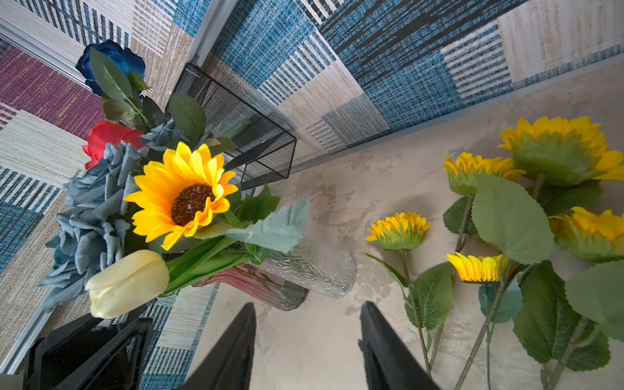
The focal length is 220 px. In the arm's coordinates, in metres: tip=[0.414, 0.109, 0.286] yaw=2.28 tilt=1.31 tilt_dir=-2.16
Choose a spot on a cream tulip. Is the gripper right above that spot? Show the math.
Cream tulip: pixel (131, 282)
Spot straight below the gripper: (482, 373)
Gap right in the image ≈ -0.102 m
Gap up in the image ≈ 0.026 m
Image right, in the arm's axes = (cos(yaw), sin(yaw)) = (cos(2.28), sin(2.28)) = (-0.651, 0.759)
Image up, in the arm's axes = (-sin(yaw), cos(yaw)) = (-0.759, -0.651)
Move = gap right × image right + gap up × image up = -0.102 × (-0.651, 0.759) + 0.026 × (-0.759, -0.651) = (0.047, -0.094) m
New position = tip + move = (0.414, 0.109) + (0.047, -0.094) = (0.461, 0.015) m
Distance to move = √(0.047² + (-0.094)²) = 0.105 m
Lined up (within 0.02 m)? 0.105 ≥ 0.02, so no
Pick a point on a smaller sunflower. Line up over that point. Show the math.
Smaller sunflower: pixel (469, 167)
Spot straight below the gripper: (482, 373)
Gap right in the image ≈ 0.087 m (measured in the arm's xy plane; from this camera angle, the point appears left of the landing spot)
Gap up in the image ≈ 0.187 m
Image right, in the arm's axes = (cos(yaw), sin(yaw)) = (cos(2.28), sin(2.28)) = (-0.651, 0.759)
Image up, in the arm's axes = (-sin(yaw), cos(yaw)) = (-0.759, -0.651)
Move = gap right × image right + gap up × image up = 0.087 × (-0.651, 0.759) + 0.187 × (-0.759, -0.651) = (-0.199, -0.056) m
New position = tip + move = (0.414, 0.109) + (-0.199, -0.056) = (0.215, 0.053) m
Distance to move = √((-0.199)² + (-0.056)²) = 0.207 m
Lined up before the move (within 0.02 m)? 0.207 ≥ 0.02, so no
